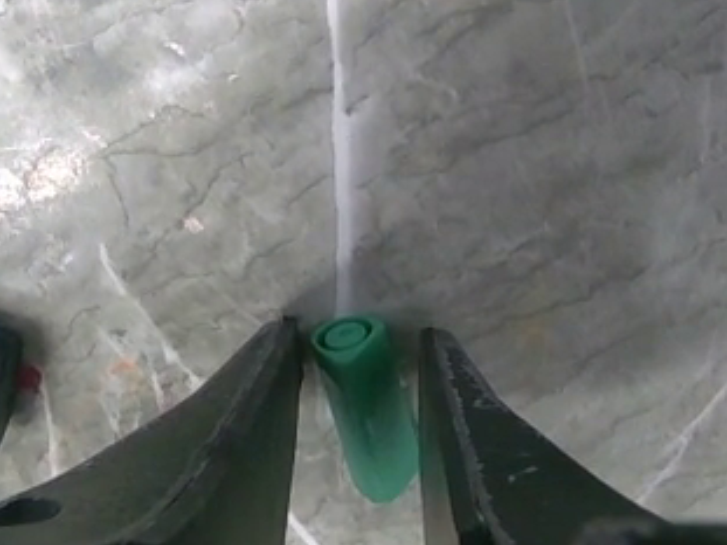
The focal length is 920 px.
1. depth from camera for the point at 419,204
about 14.0 cm
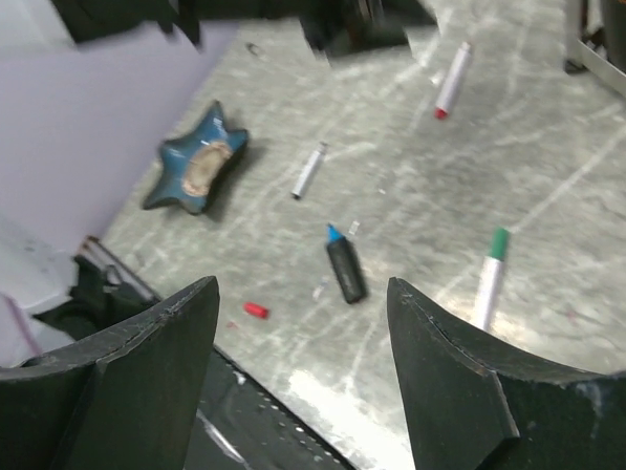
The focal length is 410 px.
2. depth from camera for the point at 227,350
about 49.8 cm
